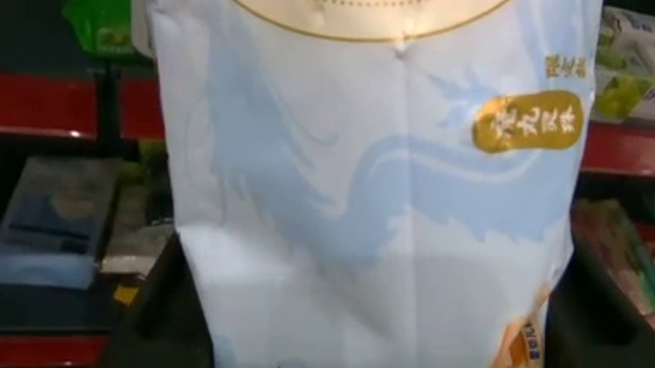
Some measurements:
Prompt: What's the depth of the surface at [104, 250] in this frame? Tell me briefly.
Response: Close to 0.716 metres.

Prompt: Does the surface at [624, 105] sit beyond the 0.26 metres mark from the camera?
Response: Yes.

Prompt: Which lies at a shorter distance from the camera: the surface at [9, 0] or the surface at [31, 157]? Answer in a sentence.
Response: It looks like the surface at [9, 0] is nearer.

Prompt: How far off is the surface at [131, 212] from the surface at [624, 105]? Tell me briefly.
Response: Straight line: 0.578 metres.

